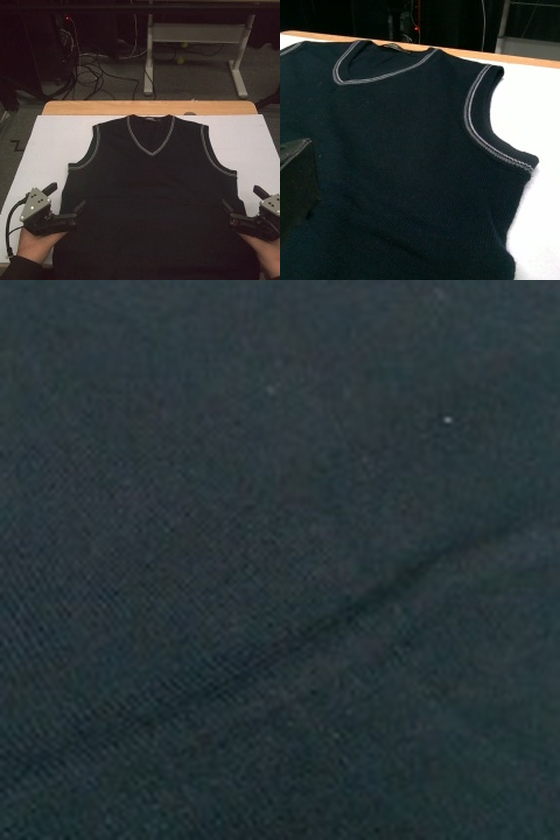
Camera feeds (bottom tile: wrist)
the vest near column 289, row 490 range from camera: 21.4 centimetres
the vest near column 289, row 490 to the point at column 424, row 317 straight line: 10.8 centimetres
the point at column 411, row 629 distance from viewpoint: 18.7 centimetres
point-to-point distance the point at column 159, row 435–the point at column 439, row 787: 11.2 centimetres
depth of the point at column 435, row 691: 17.6 centimetres
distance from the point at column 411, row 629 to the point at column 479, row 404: 9.5 centimetres
